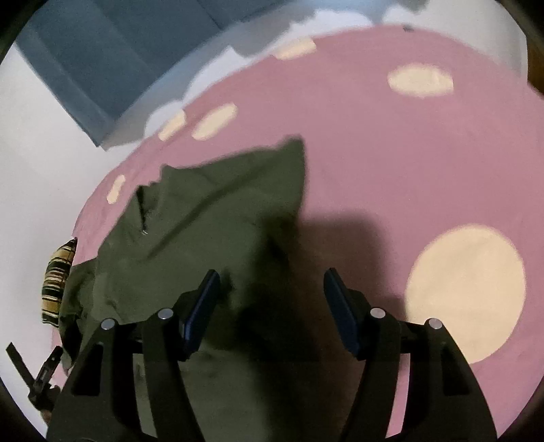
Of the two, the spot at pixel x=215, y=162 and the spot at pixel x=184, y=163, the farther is the spot at pixel x=184, y=163.
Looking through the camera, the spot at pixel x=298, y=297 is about 14.3 cm away.
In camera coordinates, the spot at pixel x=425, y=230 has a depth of 11.8 cm.
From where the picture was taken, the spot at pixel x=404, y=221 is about 13.0 cm away.
